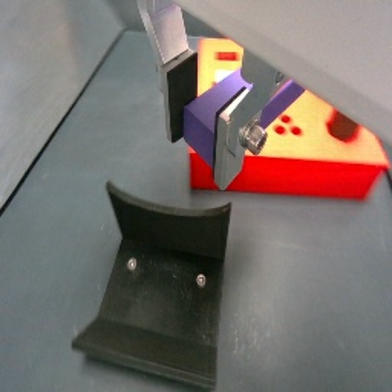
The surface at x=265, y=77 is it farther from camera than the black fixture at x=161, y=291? no
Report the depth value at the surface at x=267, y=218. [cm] From the lens, the surface at x=267, y=218 is about 29.7 centimeters away.
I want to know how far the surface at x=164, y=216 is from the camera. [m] Looking through the camera, the surface at x=164, y=216 is about 0.238 meters away.
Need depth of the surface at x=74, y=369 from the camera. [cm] The z-distance from the camera to the surface at x=74, y=369 is 21.9 centimeters.
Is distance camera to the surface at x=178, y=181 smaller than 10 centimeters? no
